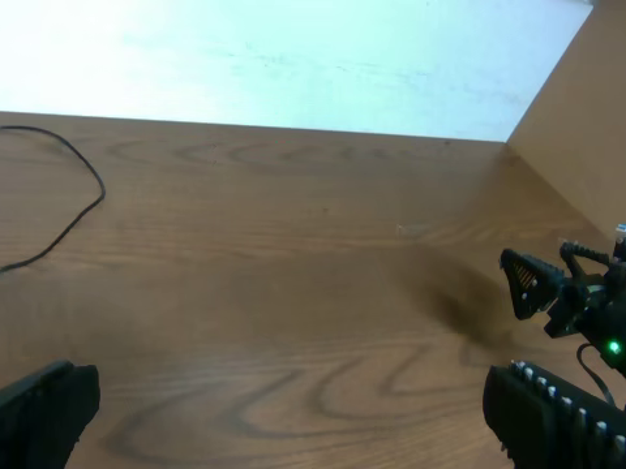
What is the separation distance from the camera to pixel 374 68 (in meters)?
0.866

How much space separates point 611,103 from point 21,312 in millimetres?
1145

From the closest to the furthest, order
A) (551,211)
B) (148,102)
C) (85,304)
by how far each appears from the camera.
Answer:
(85,304) < (148,102) < (551,211)

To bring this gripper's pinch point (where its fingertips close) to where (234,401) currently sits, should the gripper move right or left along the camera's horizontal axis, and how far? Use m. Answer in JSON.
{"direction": "left", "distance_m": 0.080}

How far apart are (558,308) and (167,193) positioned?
538mm

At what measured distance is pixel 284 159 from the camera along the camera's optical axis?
80.7cm

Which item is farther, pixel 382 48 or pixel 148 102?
pixel 382 48

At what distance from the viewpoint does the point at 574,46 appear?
100.3 centimetres

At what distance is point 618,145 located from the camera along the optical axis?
3.043ft

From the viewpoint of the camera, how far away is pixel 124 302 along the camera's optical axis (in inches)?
19.39

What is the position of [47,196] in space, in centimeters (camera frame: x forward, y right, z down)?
(57.1, -37.0, -5.4)

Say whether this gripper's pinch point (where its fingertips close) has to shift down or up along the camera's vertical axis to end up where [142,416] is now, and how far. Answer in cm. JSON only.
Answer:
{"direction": "down", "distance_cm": 14.7}

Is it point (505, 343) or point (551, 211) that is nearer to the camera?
point (505, 343)

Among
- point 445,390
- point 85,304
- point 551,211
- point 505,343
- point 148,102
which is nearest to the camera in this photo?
point 85,304

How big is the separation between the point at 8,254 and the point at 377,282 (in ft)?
1.613

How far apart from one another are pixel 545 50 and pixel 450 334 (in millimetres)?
766

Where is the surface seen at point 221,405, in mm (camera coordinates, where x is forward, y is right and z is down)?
(443, -98, 182)

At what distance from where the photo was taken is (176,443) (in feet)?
1.323

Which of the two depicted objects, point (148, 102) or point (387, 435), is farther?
point (148, 102)

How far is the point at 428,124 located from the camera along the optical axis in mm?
1030

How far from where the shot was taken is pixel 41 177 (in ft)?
1.940

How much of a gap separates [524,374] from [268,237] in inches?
22.25

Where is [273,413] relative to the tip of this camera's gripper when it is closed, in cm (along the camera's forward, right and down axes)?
(36.0, -3.8, 16.0)

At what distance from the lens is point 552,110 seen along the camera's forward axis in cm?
105.8

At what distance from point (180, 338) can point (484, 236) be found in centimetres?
59.6

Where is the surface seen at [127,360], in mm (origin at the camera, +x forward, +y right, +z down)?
(446, -200, 136)

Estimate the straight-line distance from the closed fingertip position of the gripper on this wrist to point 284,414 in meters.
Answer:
0.398
